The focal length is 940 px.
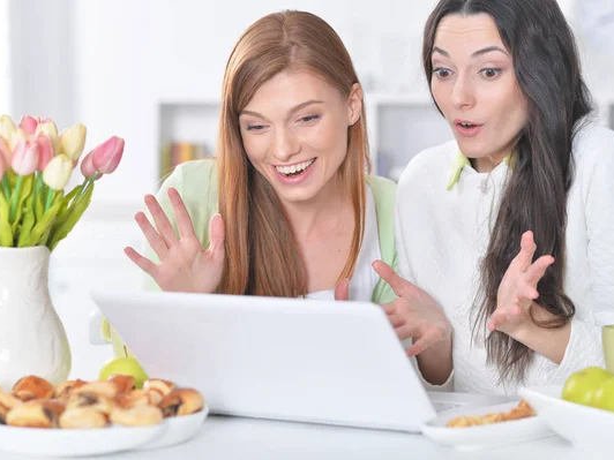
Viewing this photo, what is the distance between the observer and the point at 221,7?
4.56m

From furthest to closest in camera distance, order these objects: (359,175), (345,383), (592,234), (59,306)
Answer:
(59,306)
(359,175)
(592,234)
(345,383)

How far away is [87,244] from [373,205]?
93.3 inches

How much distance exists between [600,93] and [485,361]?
233cm

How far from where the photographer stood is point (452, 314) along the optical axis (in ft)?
6.41

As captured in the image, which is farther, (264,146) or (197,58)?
(197,58)

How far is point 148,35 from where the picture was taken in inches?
183

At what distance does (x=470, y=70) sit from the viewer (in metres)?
1.77

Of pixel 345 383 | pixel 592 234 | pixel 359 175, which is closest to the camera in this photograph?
pixel 345 383

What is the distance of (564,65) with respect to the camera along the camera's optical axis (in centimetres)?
178

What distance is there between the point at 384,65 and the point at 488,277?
2.55 meters

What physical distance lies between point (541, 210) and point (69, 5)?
139 inches

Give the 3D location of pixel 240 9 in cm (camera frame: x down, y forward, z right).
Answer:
(-106, 453, -32)

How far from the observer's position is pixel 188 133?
15.0ft

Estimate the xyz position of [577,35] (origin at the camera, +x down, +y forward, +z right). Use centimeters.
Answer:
(-63, 302, 88)

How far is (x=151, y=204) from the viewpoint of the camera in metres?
1.77

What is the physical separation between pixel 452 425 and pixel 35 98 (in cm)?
388

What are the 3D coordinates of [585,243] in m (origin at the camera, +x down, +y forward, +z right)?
(0.03, 1.81, 0.54)

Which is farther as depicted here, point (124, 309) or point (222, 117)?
point (222, 117)

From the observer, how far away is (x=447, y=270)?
198cm

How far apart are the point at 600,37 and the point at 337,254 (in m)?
2.31

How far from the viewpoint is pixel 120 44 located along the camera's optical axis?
15.4ft

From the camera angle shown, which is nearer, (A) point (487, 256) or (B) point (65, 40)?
(A) point (487, 256)
